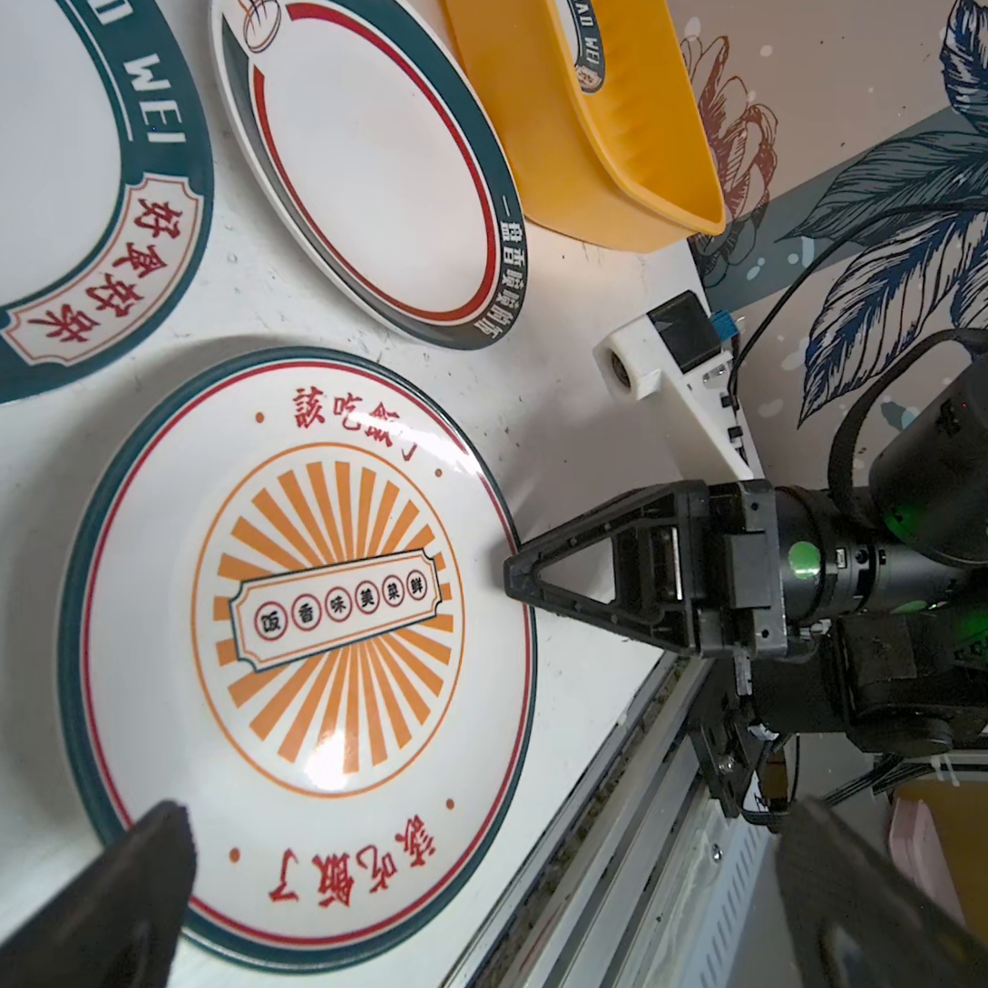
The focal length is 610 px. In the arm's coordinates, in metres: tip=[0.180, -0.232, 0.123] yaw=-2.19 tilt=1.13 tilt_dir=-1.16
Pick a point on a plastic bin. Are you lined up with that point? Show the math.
Plastic bin: at (538, 76)
Spot straight below the gripper: (163, 808)
Offset right in the image ≈ 0.101 m
Offset up in the image ≈ 0.321 m
Image right, in the arm's axes = (cos(yaw), sin(yaw)) = (cos(-2.19), sin(-2.19)) = (-0.580, -0.814)
Image up, in the arm's axes = (-sin(yaw), cos(yaw)) = (0.814, -0.580)
Move = offset right * image right + offset up * image up = 0.101 * (-0.580, -0.814) + 0.321 * (0.814, -0.580) = (0.203, -0.268) m
Goal = tip + move = (0.180, -0.232) + (0.203, -0.268) = (0.383, -0.500) m
Length of the move = sqrt(0.203^2 + (-0.268)^2) = 0.336 m
Lined up (within 0.02 m)? 0.336 >= 0.02, so no
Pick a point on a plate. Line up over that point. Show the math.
Plate: at (297, 640)
Spot straight below the gripper: (163, 808)
Offset right in the image ≈ 0.031 m
Offset up in the image ≈ 0.045 m
Image right, in the arm's axes = (cos(yaw), sin(yaw)) = (cos(-2.19), sin(-2.19)) = (-0.580, -0.814)
Image up, in the arm's axes = (-sin(yaw), cos(yaw)) = (0.814, -0.580)
Move = offset right * image right + offset up * image up = 0.031 * (-0.580, -0.814) + 0.045 * (0.814, -0.580) = (0.019, -0.051) m
Goal = tip + move = (0.180, -0.232) + (0.019, -0.051) = (0.199, -0.283) m
Length of the move = sqrt(0.019^2 + (-0.051)^2) = 0.054 m
Lined up before the move (within 0.02 m)? 0.054 >= 0.02, so no
